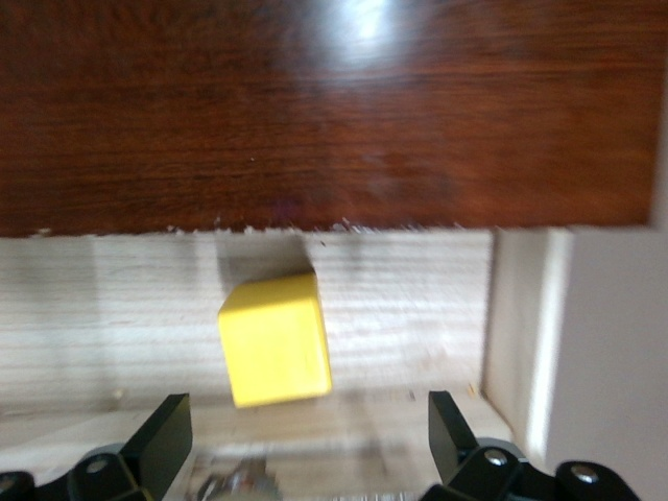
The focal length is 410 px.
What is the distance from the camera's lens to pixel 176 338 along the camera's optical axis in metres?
0.237

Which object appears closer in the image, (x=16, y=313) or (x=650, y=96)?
(x=650, y=96)

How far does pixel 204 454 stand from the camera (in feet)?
0.718

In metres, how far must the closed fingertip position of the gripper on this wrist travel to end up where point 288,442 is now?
0.079

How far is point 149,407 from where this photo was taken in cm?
24.2

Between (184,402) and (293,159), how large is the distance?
0.097 m

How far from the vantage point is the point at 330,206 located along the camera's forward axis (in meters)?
0.154

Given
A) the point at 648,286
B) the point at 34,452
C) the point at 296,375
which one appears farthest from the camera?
the point at 648,286

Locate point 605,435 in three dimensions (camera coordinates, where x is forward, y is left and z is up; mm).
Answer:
(301, -203, -138)

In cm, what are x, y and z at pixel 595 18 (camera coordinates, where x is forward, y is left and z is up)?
(15.2, -9.8, 8.9)

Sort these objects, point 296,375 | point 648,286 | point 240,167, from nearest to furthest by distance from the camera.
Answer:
point 240,167
point 296,375
point 648,286

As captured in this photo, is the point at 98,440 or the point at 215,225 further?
the point at 98,440

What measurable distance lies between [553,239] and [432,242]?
6.7cm

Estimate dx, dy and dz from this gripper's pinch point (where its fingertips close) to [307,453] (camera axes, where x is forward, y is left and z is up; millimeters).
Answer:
(56, 5, -50)

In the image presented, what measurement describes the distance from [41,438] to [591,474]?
26.5cm

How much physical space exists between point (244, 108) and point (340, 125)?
36 millimetres

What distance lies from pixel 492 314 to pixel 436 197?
11.5cm

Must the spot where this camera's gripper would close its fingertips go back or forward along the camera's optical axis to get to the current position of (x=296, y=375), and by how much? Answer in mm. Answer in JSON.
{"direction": "forward", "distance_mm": 25}

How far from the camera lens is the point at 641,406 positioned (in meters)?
0.300

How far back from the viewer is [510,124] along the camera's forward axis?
156 mm

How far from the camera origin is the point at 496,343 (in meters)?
0.235

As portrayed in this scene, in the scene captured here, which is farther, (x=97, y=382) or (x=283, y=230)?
(x=97, y=382)

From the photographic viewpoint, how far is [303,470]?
0.692 ft

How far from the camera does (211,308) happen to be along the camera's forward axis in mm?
235

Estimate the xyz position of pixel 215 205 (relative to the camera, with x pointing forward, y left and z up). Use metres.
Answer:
(0.149, 0.045, 0.017)

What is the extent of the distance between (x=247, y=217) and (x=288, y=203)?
16 mm

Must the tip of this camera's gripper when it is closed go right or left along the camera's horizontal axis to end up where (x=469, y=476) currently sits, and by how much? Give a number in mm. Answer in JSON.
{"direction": "right", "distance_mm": 43}
